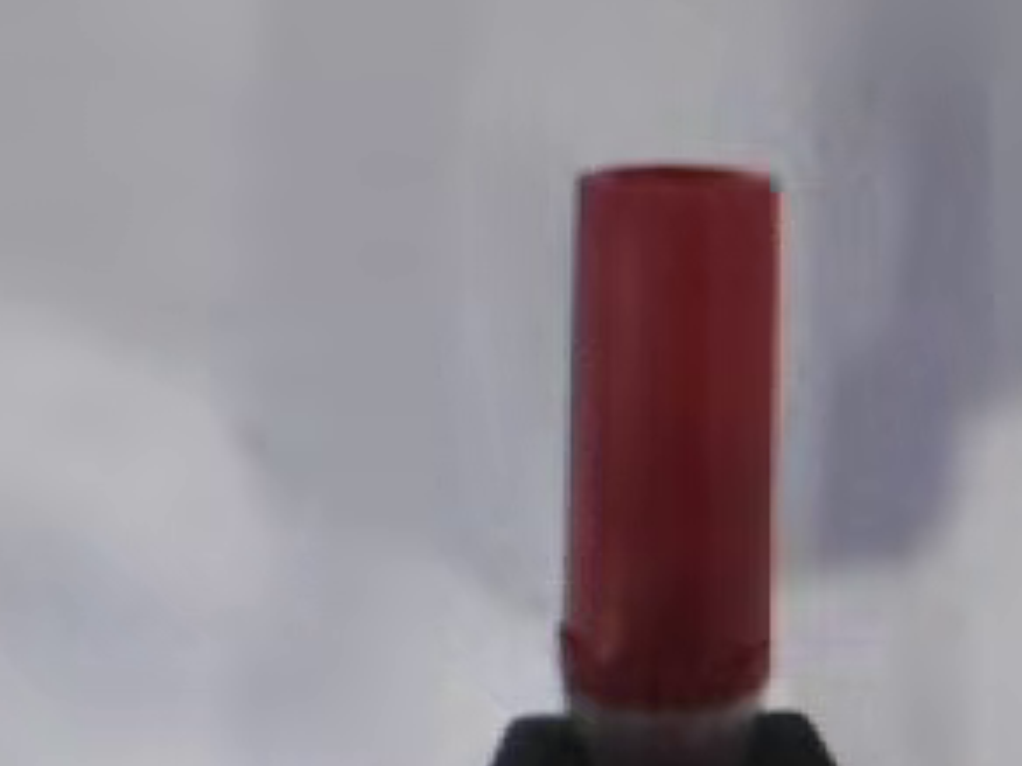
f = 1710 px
To fit around the red cap seen at column 677, row 278, the fingers should spread 1.2 centimeters.
End to end, the red cap seen at column 677, row 278 spans about 3.3 centimeters.
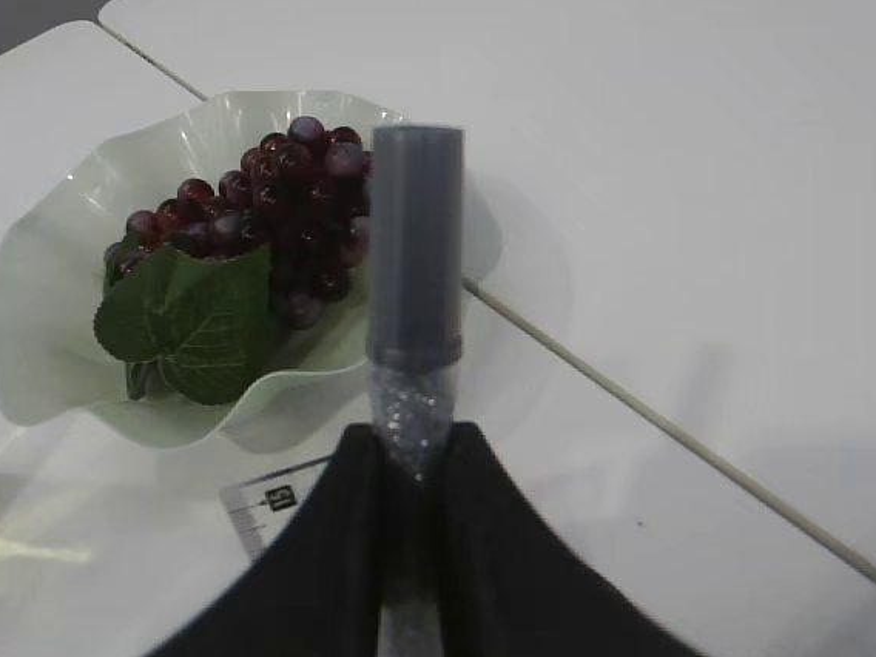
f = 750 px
To fit around the grey cap seen at column 417, row 181, the fingers should spread 1.2 centimeters.
End to end, the grey cap seen at column 417, row 181 spans about 3.3 centimeters.
